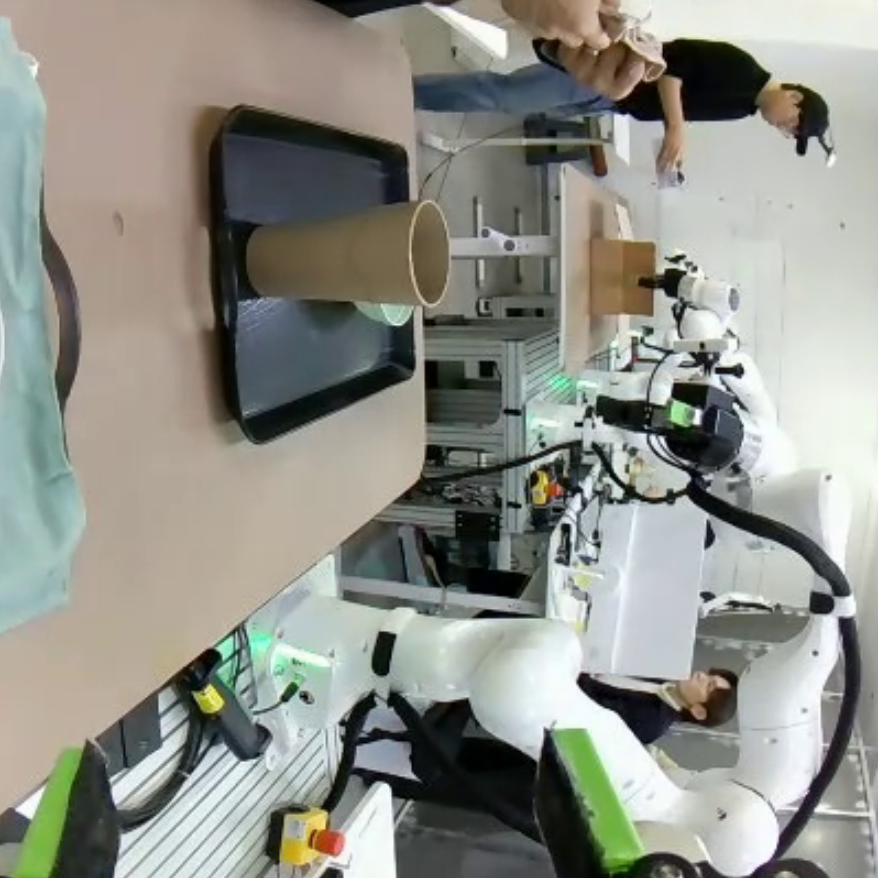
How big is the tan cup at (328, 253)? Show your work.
Real size ≈ 17.1 cm
Edges: (247, 253), (447, 253)
Apparent size = 447 − 247 = 200 px
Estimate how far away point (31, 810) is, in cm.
65.1
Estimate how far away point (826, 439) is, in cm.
510.4
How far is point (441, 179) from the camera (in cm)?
362.1
